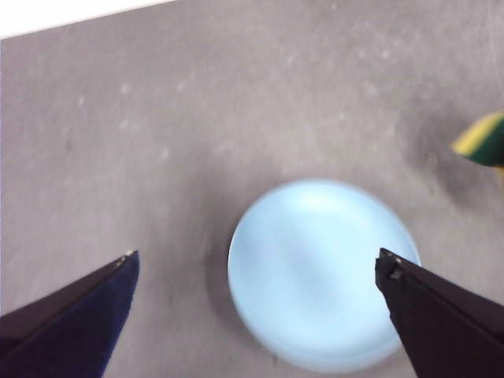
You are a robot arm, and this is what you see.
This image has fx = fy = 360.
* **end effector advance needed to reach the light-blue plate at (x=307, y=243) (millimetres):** 248
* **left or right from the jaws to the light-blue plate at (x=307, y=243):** right
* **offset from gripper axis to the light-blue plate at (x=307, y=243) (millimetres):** right: 57; down: 130
